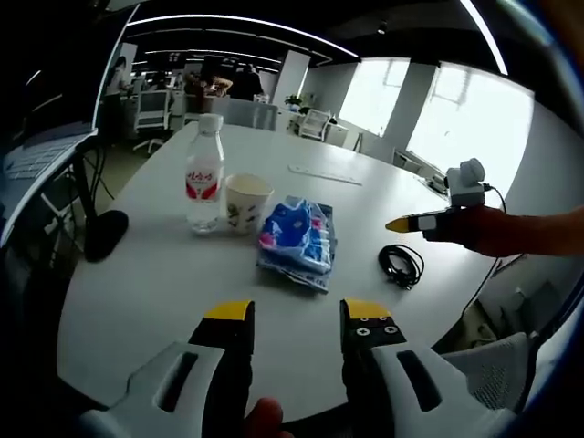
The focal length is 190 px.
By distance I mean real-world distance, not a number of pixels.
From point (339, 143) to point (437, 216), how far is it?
12.143ft

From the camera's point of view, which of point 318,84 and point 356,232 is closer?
point 356,232

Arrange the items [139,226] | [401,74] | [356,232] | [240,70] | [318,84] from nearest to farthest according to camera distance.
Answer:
1. [139,226]
2. [356,232]
3. [240,70]
4. [401,74]
5. [318,84]

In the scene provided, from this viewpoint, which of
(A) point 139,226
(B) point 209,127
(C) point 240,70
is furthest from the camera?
(C) point 240,70

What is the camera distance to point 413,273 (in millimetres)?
332

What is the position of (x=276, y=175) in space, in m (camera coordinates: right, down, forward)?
(-0.061, -0.117, 0.530)

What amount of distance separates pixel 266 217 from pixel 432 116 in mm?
3200

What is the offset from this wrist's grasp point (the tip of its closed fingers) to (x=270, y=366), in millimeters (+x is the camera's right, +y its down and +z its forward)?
(-25, 102, 28)

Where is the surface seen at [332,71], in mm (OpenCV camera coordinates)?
(1044, -4358, 4499)

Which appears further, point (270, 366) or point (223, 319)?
point (270, 366)

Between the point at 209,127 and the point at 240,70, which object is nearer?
the point at 209,127

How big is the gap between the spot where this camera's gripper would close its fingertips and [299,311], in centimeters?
11.7

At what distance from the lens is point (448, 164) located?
2012mm

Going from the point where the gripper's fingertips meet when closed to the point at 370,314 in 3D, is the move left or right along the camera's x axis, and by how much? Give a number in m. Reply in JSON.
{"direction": "right", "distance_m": 0.042}

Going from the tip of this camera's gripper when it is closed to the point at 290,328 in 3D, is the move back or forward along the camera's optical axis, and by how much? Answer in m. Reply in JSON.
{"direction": "forward", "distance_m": 0.073}

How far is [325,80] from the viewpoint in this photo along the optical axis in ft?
15.86

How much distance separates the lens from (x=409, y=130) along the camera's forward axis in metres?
2.56

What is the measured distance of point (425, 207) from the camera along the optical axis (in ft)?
2.56

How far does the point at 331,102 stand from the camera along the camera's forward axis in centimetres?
457.5

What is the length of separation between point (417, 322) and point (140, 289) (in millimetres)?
404

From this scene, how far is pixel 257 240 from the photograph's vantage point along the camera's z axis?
30.3cm

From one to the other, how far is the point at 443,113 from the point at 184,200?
3.27 meters

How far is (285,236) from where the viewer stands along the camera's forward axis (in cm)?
29.9

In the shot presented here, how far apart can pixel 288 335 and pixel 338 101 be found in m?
5.28

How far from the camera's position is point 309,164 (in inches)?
27.50

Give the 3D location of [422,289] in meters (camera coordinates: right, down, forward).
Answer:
(0.250, 0.144, 0.307)

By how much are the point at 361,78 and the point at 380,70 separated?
637 mm
